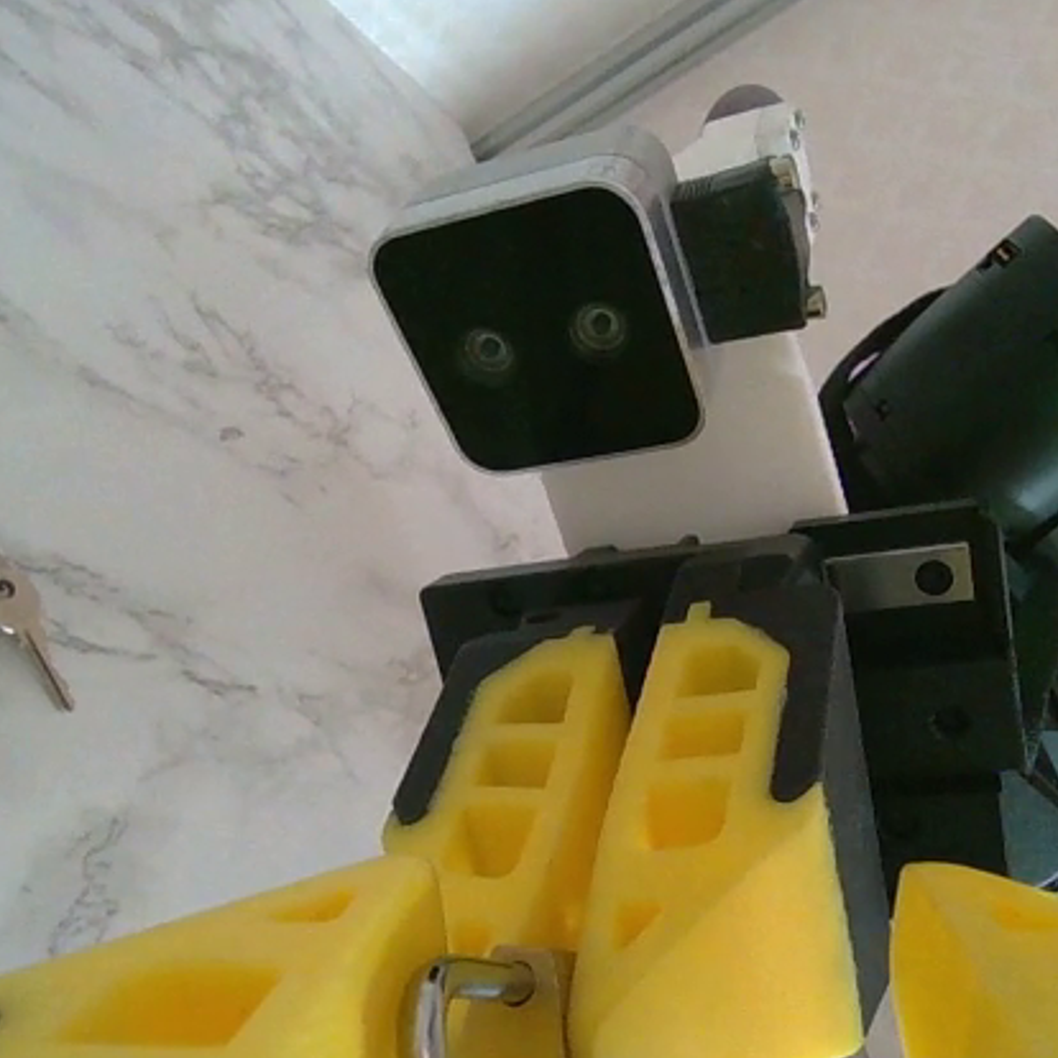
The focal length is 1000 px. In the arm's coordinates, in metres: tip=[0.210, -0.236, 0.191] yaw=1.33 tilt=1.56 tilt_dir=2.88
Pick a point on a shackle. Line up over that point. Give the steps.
Shackle: pixel (435, 1046)
Spot straight below the gripper: (586, 947)
Error right in the image: about -0.011 m
Error up in the image: about -0.016 m
Image right, in the arm's axes = (cos(yaw), sin(yaw)) = (cos(1.33), sin(1.33)) = (0.238, 0.971)
Image up, in the arm's axes = (-sin(yaw), cos(yaw)) = (-0.971, 0.238)
Move = error right * image right + error up * image up = -0.011 * (0.238, 0.971) + (-0.016) * (-0.971, 0.238) = (0.013, -0.014) m
New position = tip + move = (0.210, -0.236) + (0.013, -0.014) = (0.223, -0.250) m
Distance to move = sqrt(0.013^2 + (-0.014)^2) = 0.019 m
Lined up to begin with (within 0.02 m)? 0.019 < 0.02, so yes
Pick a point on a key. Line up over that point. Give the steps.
Key: pixel (26, 632)
Spot straight below the gripper: (586, 947)
Error right in the image: about -0.031 m
Error up in the image: about 0.145 m
Image right, in the arm's axes = (cos(yaw), sin(yaw)) = (cos(1.33), sin(1.33)) = (0.238, 0.971)
Image up, in the arm's axes = (-sin(yaw), cos(yaw)) = (-0.971, 0.238)
Move = error right * image right + error up * image up = -0.031 * (0.238, 0.971) + 0.145 * (-0.971, 0.238) = (-0.148, 0.004) m
New position = tip + move = (0.210, -0.236) + (-0.148, 0.004) = (0.062, -0.232) m
Distance to move = sqrt((-0.148)^2 + 0.004^2) = 0.148 m
Lined up to begin with (within 0.02 m)? 0.148 >= 0.02, so no
